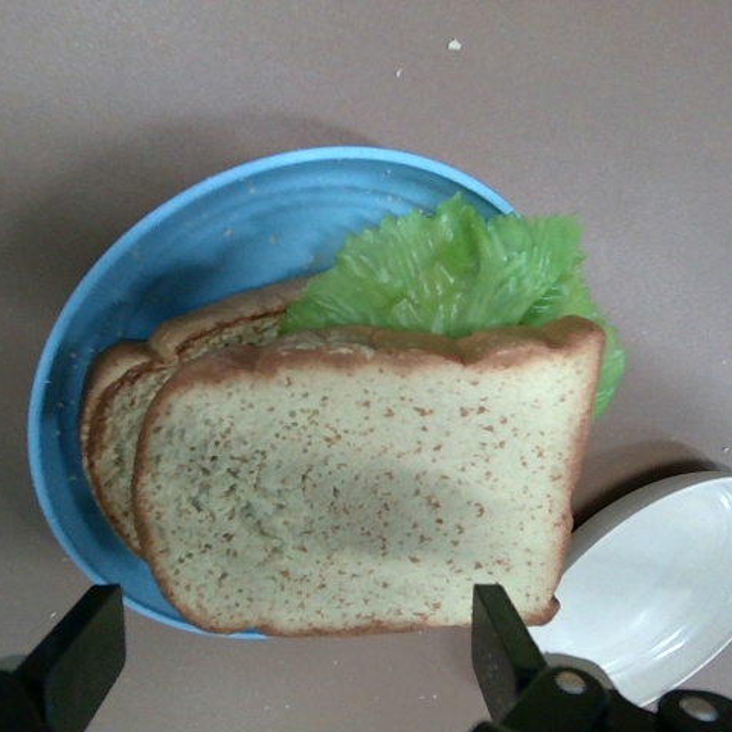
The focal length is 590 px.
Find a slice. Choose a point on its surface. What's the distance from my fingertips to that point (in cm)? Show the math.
Where the fingertips would meet: at (300, 596), depth ≈ 16.4 cm
Slice: at (334, 479), depth ≈ 16.2 cm
Ahead = object depth - fingertip depth = 16.2 - 16.4 = -0.2 cm
Right of the fingertips ≈ 1.0 cm
Down from the fingertips ≈ -3.3 cm
Straight-line distance = √(ahead² + right² + down²) = √((-0.2)² + 1.0² + (-3.3)²) = 3.5 cm
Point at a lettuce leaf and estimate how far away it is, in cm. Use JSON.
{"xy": [452, 273], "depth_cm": 16.3}
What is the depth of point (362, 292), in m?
0.164
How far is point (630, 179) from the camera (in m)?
0.241
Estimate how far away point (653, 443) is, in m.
0.325
